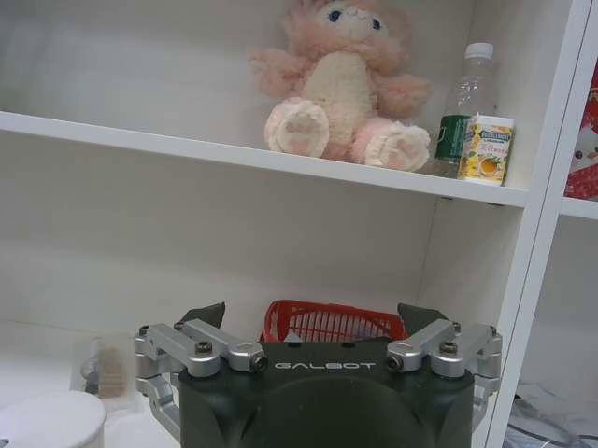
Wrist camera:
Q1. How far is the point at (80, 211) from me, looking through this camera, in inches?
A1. Somewhere near 24.4 inches.

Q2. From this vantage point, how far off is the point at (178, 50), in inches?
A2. About 23.0 inches.

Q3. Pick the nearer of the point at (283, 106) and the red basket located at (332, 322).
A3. Looks like the point at (283, 106).

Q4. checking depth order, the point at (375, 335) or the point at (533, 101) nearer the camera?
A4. The point at (533, 101) is in front.

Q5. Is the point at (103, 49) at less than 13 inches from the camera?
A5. Nope.

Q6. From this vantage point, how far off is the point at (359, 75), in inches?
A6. Around 19.0 inches.

